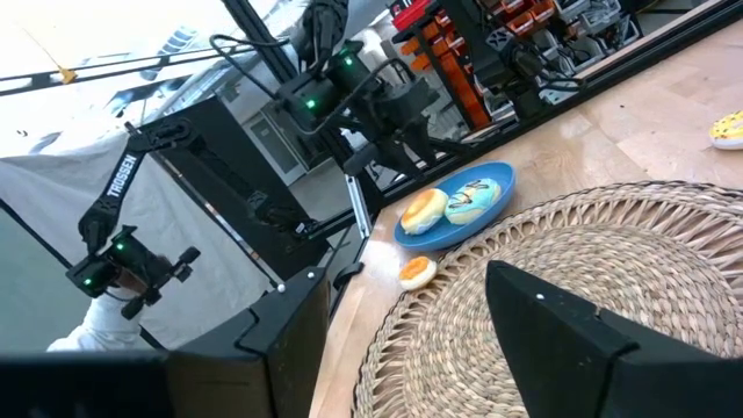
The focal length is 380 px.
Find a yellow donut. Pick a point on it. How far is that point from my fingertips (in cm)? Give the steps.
Where the fingertips would meet: pixel (410, 278), depth ~ 10.9 cm
Yellow donut: pixel (424, 213), depth ~ 54.0 cm
Forward = object depth - fingertip depth = 54.0 - 10.9 = 43.1 cm
Right of the fingertips ~ 6.1 cm
Down from the fingertips ~ -2.1 cm
Distance = sqrt(forward**2 + right**2 + down**2) = sqrt(43.1**2 + 6.1**2 + (-2.1)**2) = 43.6 cm
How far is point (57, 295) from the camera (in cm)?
172.7
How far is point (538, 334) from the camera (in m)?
0.079
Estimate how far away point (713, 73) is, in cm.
46.9
